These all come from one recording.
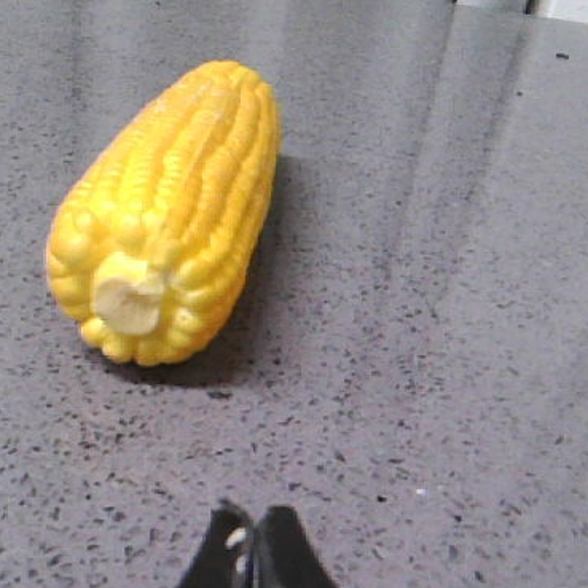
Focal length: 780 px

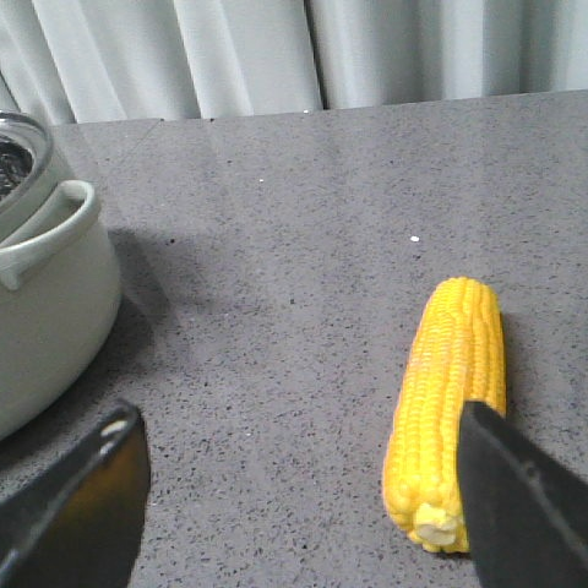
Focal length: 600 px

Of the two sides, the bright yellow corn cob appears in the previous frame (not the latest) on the left.
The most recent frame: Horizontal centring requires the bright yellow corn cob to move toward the left.
